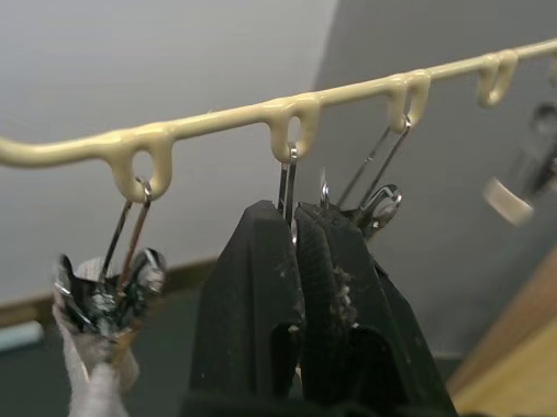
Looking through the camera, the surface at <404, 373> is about 0.06m away.
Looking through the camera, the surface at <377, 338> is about 0.06m away.
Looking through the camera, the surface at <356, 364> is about 0.07m away.
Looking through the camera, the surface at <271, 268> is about 0.07m away.
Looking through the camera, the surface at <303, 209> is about 0.09m away.
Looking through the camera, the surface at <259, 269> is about 0.07m away.
